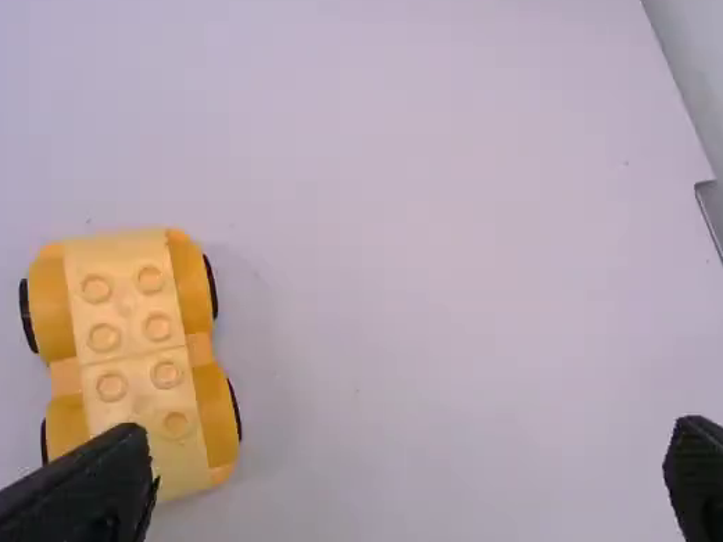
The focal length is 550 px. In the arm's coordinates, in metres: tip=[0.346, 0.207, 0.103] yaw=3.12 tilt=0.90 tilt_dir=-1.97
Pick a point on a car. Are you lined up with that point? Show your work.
Car: pixel (118, 308)
Spot straight below the gripper: (263, 454)
Gap right in the picture ≈ -0.057 m
Gap up in the picture ≈ 0.044 m
Picture right, in the arm's axes = (cos(yaw), sin(yaw)) = (cos(3.12), sin(3.12)) = (-1.000, 0.022)
Picture up, in the arm's axes = (-sin(yaw), cos(yaw)) = (-0.022, -1.000)
Move = gap right · picture right + gap up · picture up = -0.057 · (-1.000, 0.022) + 0.044 · (-0.022, -1.000) = (0.056, -0.045) m
New position = tip + move = (0.346, 0.207) + (0.056, -0.045) = (0.402, 0.162) m
Length of the move = √(0.056² + (-0.045)²) = 0.072 m
Lined up (within 0.02 m)? 0.072 ≥ 0.02, so no
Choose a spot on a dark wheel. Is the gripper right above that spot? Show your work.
Dark wheel: pixel (22, 286)
Spot straight below the gripper: (263, 454)
Gap right in the picture ≈ -0.087 m
Gap up in the picture ≈ 0.052 m
Picture right, in the arm's axes = (cos(yaw), sin(yaw)) = (cos(3.12), sin(3.12)) = (-1.000, 0.022)
Picture up, in the arm's axes = (-sin(yaw), cos(yaw)) = (-0.022, -1.000)
Move = gap right · picture right + gap up · picture up = -0.087 · (-1.000, 0.022) + 0.052 · (-0.022, -1.000) = (0.086, -0.054) m
New position = tip + move = (0.346, 0.207) + (0.086, -0.054) = (0.432, 0.153) m
Length of the move = √(0.086² + (-0.054)²) = 0.102 m
Lined up (within 0.02 m)? 0.102 ≥ 0.02, so no
